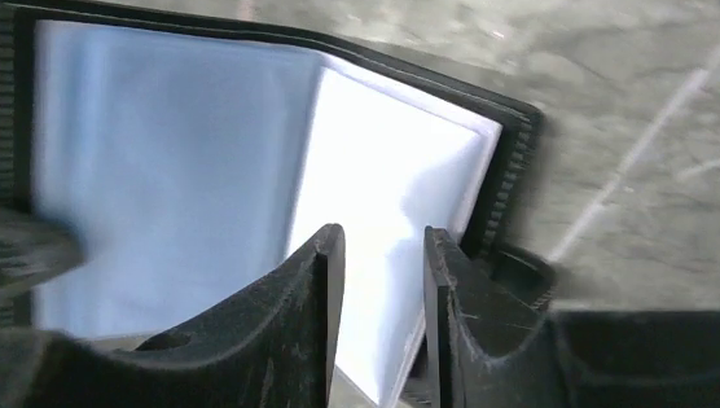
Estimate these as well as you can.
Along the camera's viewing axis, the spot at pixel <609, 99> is 14.3 centimetres out.
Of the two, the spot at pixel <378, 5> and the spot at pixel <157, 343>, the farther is the spot at pixel <378, 5>.
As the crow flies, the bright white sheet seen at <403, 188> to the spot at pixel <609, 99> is 6.5 centimetres.
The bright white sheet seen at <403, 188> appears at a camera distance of 17.2 centimetres.
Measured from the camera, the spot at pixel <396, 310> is 18.4 centimetres away.
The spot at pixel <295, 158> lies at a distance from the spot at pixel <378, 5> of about 5.5 centimetres.
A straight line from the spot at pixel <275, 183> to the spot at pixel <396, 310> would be 5.7 centimetres long.
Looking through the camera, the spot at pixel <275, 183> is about 18.4 centimetres away.
